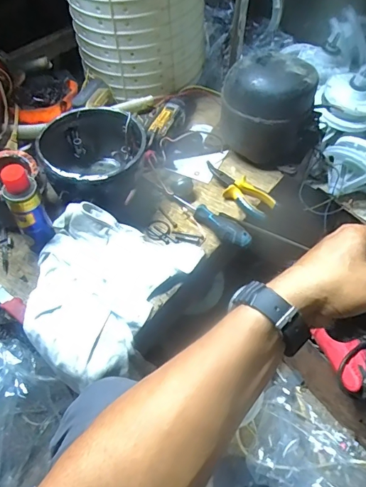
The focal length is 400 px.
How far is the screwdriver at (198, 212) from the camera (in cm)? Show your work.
Edge pixels: (148, 181), (251, 237)
Real size across the view ≈ 20.3 cm
Size in pixels = √((251 − 148)² + (237 − 181)²) = 117 px
Distance = focal length × real size / size in pixels = 400 × 20.3 / 117 = 69.4 cm
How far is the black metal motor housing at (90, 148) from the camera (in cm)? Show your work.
Edge pixels: (35, 146), (145, 146)
Real size across the view ≈ 19.3 cm
Size in pixels = 145 − 35 = 110 px
Distance = focal length × real size / size in pixels = 400 × 19.3 / 110 = 70.2 cm
